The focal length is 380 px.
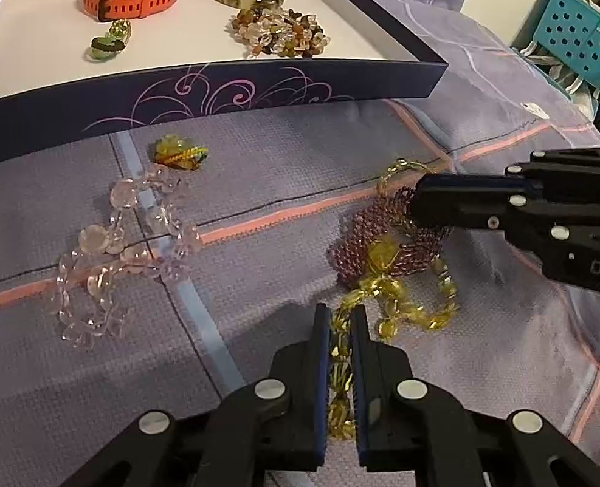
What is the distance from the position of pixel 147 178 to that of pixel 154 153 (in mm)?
15

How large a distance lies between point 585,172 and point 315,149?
133 millimetres

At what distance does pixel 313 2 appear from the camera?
29.6cm

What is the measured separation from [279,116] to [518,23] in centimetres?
86.1

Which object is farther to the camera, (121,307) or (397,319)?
(397,319)

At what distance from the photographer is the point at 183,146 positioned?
0.479 ft

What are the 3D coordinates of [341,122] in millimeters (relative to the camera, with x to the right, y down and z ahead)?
(23, -67, 200)

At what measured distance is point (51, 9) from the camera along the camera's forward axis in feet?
0.62

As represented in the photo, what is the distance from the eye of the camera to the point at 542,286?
172mm

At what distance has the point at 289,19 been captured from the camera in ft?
0.80

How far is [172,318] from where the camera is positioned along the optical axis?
4.57 inches

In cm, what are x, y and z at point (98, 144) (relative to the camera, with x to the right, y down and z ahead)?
(-9.0, -4.2, 14.5)

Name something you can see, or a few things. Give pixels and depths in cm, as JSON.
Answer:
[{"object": "tray", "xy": [188, 99], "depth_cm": 15.7}]

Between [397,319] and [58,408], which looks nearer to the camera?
[58,408]

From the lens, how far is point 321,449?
0.07 meters

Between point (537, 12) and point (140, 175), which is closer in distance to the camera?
point (140, 175)

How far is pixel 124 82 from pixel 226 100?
54 millimetres

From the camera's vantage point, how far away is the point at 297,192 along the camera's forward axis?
162 millimetres
